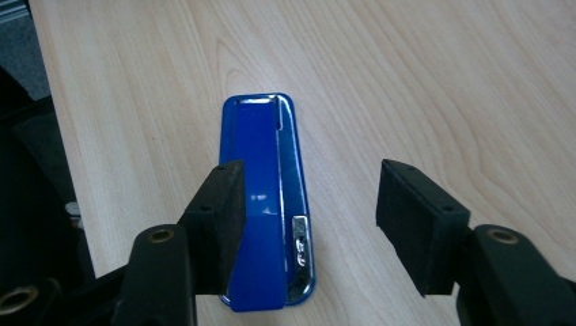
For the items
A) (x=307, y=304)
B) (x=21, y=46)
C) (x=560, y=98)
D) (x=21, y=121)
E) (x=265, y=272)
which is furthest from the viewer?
(x=21, y=46)

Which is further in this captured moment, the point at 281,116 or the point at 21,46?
the point at 21,46

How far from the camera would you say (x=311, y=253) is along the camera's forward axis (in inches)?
6.55

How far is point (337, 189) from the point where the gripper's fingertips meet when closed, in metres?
0.084

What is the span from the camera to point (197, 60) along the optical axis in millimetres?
224

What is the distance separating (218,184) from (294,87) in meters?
0.147

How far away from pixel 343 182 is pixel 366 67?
0.092 meters

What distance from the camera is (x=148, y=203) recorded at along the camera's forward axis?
7.46 inches

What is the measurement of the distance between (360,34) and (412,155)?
104 millimetres

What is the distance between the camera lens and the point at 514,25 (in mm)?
232

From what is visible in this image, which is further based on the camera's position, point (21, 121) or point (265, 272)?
point (21, 121)

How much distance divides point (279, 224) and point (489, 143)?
0.164 metres

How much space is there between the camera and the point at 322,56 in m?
0.224

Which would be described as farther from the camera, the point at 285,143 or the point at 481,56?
the point at 481,56

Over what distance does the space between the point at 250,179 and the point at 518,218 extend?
0.171m

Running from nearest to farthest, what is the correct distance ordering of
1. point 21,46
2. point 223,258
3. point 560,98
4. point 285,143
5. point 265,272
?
point 223,258 < point 265,272 < point 285,143 < point 560,98 < point 21,46

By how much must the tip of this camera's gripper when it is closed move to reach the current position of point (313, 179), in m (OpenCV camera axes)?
(0.008, 0.005, 0.082)

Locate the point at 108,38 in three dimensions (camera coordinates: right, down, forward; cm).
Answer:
(-14.1, -9.8, 23.0)

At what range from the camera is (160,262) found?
0.192ft

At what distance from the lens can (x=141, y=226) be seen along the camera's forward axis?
0.607ft

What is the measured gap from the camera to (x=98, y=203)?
190 mm

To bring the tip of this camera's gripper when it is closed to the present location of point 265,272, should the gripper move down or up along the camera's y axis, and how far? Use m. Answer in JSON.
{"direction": "down", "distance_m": 0.040}

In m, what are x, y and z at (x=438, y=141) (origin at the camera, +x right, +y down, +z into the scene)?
(0.103, -0.014, 0.202)

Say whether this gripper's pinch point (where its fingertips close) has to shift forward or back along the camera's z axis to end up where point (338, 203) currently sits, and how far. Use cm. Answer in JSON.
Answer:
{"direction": "forward", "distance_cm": 7.7}

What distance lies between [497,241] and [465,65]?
201 millimetres

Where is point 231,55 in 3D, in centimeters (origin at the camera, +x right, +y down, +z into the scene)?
(-4.3, -8.2, 22.5)

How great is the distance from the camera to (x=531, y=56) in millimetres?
223
